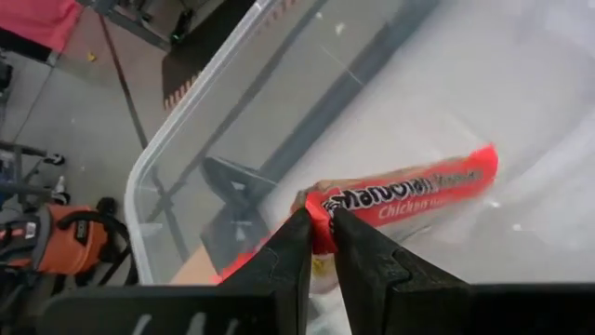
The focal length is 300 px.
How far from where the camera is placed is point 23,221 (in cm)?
187.2

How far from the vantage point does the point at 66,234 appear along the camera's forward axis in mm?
1881

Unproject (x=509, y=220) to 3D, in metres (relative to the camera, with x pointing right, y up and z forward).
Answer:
(0.152, -0.036, 0.217)

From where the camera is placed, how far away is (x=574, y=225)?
19.7cm

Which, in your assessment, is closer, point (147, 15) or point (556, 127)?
point (556, 127)

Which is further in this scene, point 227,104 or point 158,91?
point 158,91

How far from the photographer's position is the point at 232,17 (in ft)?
6.240

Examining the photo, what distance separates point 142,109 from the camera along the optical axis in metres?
2.331

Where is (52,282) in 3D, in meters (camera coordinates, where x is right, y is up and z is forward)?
(-2.002, -0.903, 2.410)

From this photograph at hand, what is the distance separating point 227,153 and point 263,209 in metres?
0.109

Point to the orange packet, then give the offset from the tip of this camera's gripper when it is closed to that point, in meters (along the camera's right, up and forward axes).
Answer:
(409, 190), offset (0.035, 0.011, 0.015)

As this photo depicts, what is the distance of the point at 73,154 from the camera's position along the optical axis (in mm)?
2935

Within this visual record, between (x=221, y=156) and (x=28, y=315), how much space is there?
2791 mm

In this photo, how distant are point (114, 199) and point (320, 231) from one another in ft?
8.518

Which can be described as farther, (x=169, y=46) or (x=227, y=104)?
(x=169, y=46)

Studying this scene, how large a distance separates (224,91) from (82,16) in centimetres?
485.5

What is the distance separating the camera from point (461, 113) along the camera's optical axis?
0.252 m

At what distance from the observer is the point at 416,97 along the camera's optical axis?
278 millimetres
